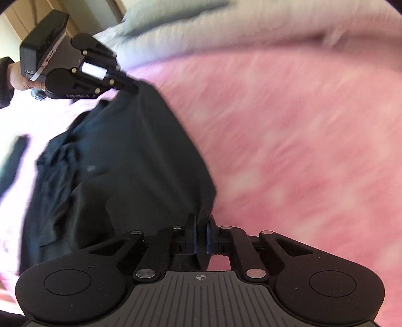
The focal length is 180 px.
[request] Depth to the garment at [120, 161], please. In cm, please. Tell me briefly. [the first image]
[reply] The scene depth at the garment at [120, 161] is 24.5cm.
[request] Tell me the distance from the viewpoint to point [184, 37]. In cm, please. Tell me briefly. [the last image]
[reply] The camera is separated from point [184, 37] by 47.1cm.
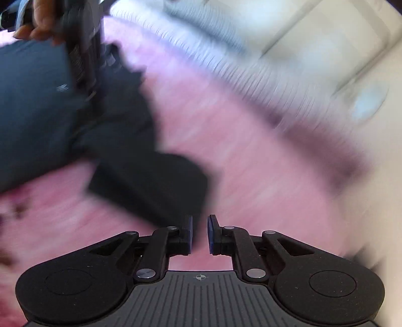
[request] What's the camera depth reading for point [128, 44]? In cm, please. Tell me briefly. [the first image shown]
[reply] The camera sees point [128, 44] at a depth of 52.3cm.
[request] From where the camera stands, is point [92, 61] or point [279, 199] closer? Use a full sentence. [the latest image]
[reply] Between point [92, 61] and point [279, 199], the one closer to the camera is point [92, 61].
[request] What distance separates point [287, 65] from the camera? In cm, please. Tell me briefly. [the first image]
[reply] The distance between the lens and point [287, 65] is 37.5cm.
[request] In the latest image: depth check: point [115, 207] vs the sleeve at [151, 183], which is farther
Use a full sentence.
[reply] Measured from the camera, the farther of point [115, 207] and the sleeve at [151, 183] is the sleeve at [151, 183].
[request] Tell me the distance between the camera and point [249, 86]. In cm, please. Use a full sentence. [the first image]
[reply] From the look of it, point [249, 86] is 37.0cm from the camera.
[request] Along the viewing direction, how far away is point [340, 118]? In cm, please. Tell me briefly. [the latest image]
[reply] Point [340, 118] has a depth from the camera of 52.4cm.
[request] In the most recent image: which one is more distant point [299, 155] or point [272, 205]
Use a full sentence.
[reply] Looking at point [299, 155] and point [272, 205], the one further back is point [299, 155].
